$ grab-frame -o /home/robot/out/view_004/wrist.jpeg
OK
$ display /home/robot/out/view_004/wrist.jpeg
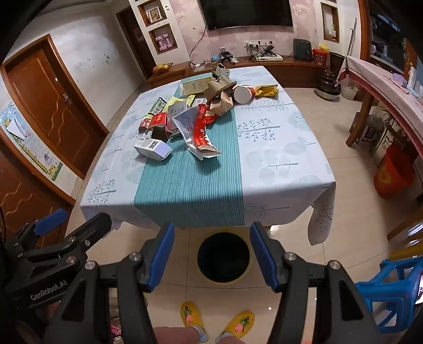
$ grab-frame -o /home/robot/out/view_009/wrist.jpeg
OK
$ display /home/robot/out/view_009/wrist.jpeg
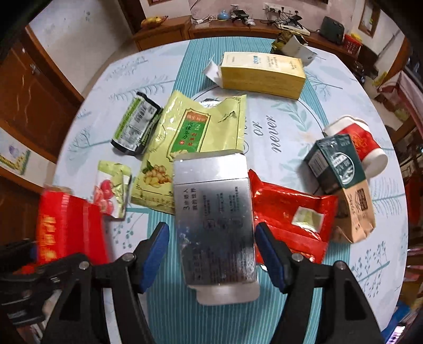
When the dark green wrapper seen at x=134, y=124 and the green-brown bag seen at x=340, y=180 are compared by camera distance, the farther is the dark green wrapper.
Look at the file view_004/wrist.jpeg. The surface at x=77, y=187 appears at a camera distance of 1457 mm.
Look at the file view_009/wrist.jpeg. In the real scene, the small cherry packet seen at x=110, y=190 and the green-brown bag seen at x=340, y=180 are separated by 228 mm, point to point.
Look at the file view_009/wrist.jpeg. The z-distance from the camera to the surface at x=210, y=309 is 122 mm.
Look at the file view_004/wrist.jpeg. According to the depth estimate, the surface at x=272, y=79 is 484 mm from the camera.
